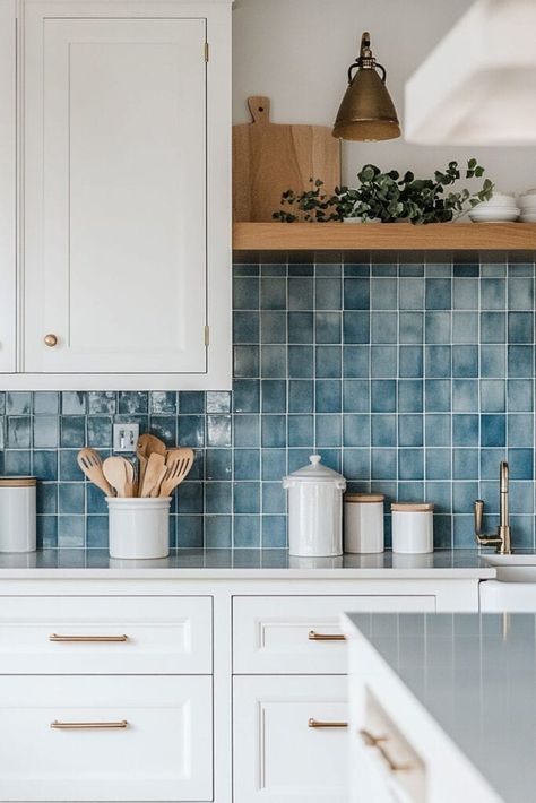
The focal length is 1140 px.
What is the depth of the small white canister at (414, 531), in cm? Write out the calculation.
Edges: (412, 503), (412, 554)
Actual size across the view ≈ 14.6 cm
Apparent size = 554 − 503 = 51 px
Distance from the camera = focal length × actual size ÷ apparent size = 1140 × 14.6 ÷ 51 = 326.4 cm
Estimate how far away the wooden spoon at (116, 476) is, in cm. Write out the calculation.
Edges: (119, 455), (119, 497)
Actual size across the view ≈ 11.4 cm
Apparent size = 497 − 455 = 42 px
Distance from the camera = focal length × actual size ÷ apparent size = 1140 × 11.4 ÷ 42 = 309.4 cm
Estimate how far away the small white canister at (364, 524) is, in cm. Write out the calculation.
Edges: (364, 493), (364, 554)
Actual size across the view ≈ 17.5 cm
Apparent size = 554 − 493 = 61 px
Distance from the camera = focal length × actual size ÷ apparent size = 1140 × 17.5 ÷ 61 = 327.0 cm
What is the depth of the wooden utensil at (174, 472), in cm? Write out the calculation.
Edges: (181, 448), (170, 496)
Actual size across the view ≈ 13.7 cm
Apparent size = √((181 − 170)² + (496 − 448)²) = 49 px
Distance from the camera = focal length × actual size ÷ apparent size = 1140 × 13.7 ÷ 49 = 318.7 cm
